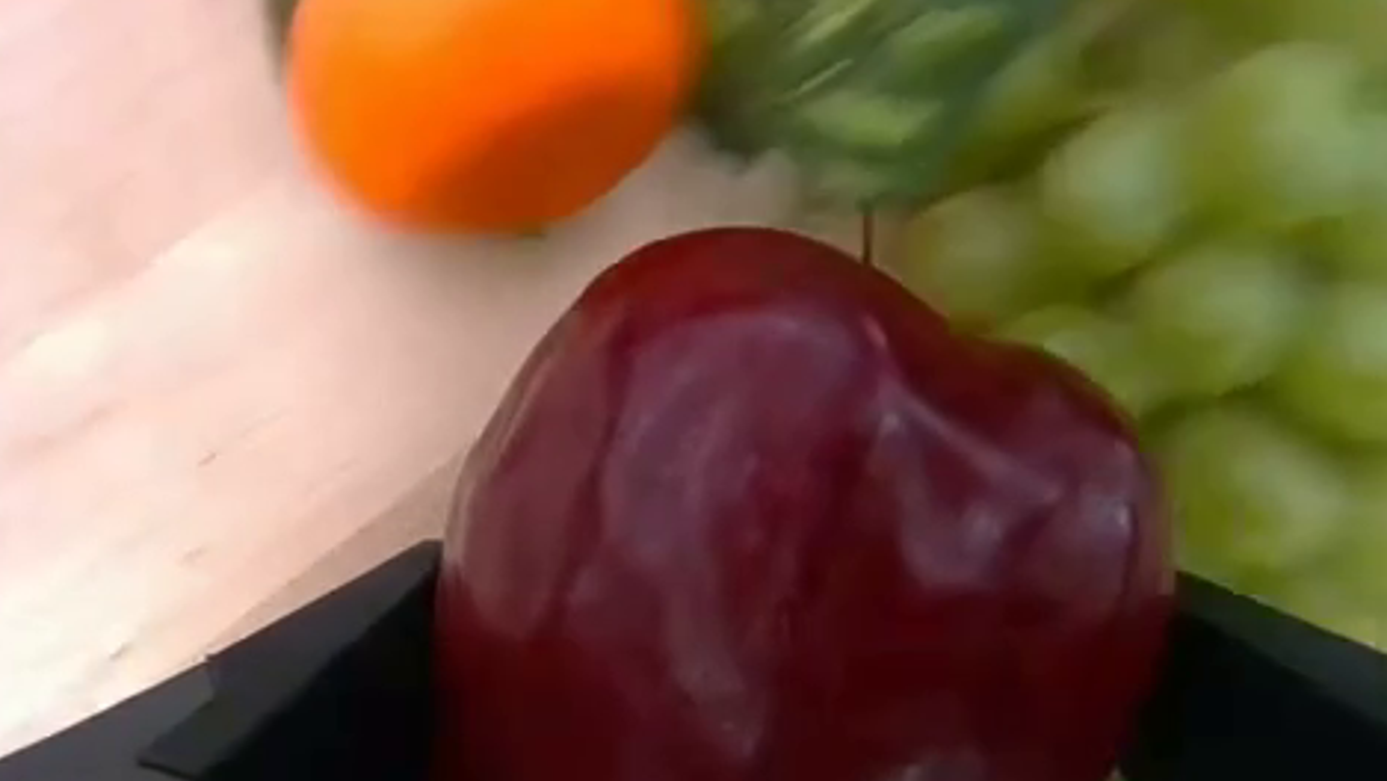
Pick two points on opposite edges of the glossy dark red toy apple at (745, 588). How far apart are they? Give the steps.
True size ≈ 6.3 cm
Edge pixels: (439, 588), (1172, 588)
Size in pixels = 1172 - 439 = 733 px
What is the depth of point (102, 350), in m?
0.130
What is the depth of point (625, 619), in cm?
7.2
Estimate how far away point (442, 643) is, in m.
0.085
